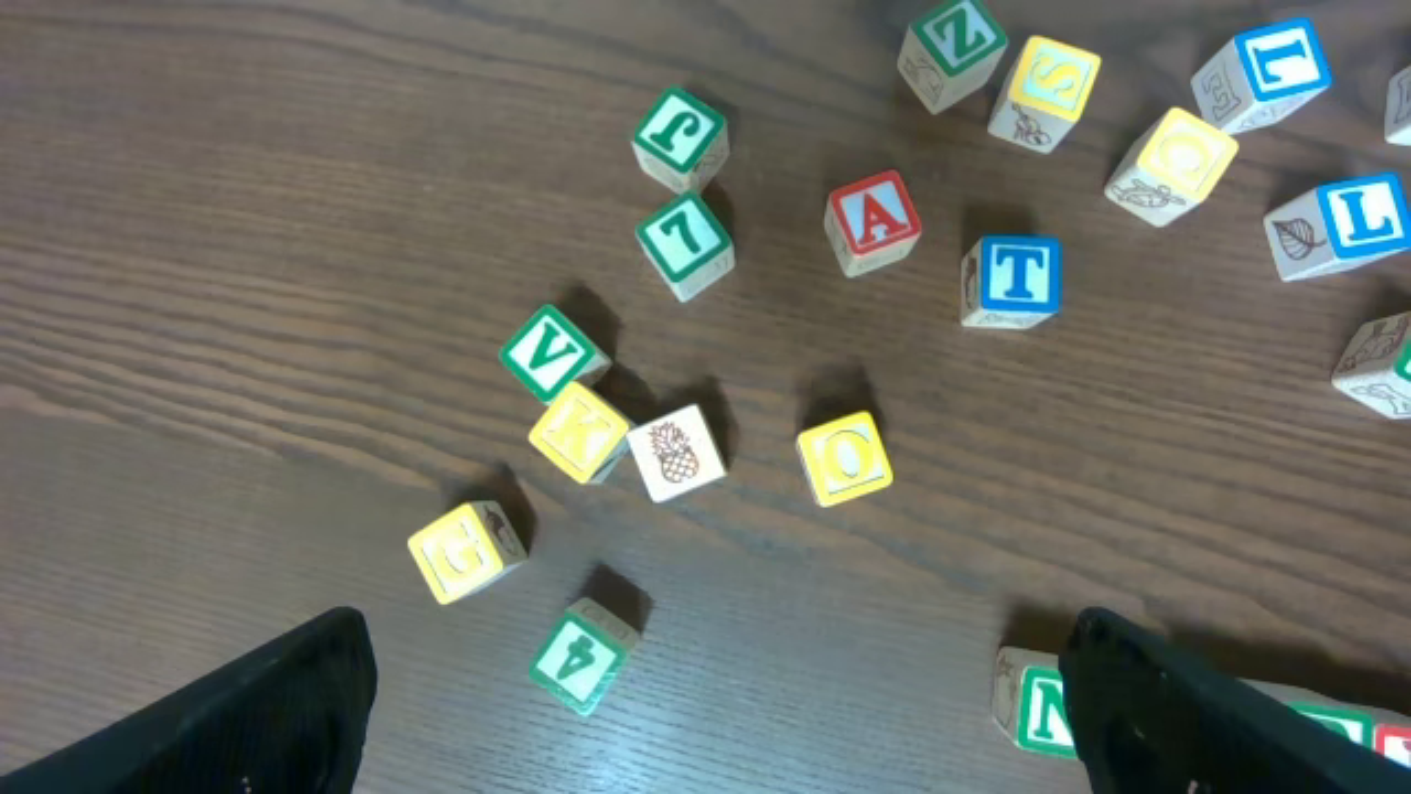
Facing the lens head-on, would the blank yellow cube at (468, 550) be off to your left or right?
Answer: right
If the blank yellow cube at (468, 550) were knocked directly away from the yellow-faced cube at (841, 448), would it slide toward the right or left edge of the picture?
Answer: left
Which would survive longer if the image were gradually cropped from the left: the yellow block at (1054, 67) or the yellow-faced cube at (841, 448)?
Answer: the yellow block
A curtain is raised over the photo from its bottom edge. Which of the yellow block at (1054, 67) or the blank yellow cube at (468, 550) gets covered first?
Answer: the blank yellow cube
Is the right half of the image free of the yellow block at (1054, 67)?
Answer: no
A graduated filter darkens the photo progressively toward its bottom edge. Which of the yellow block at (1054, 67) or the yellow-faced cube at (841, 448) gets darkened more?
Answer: the yellow-faced cube
